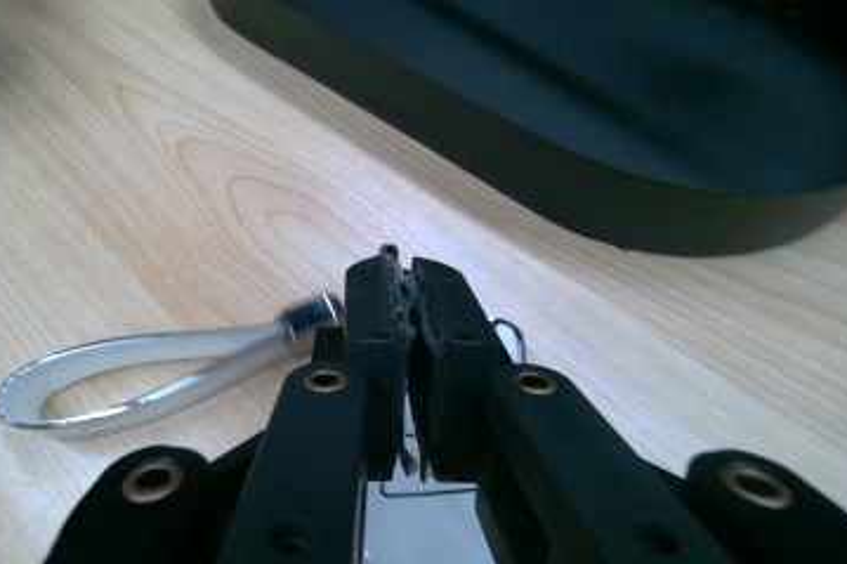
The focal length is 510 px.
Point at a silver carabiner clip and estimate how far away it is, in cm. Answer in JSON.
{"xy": [253, 348], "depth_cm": 14.3}
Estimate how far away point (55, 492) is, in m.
0.131
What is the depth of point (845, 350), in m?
0.138
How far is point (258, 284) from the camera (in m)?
0.159
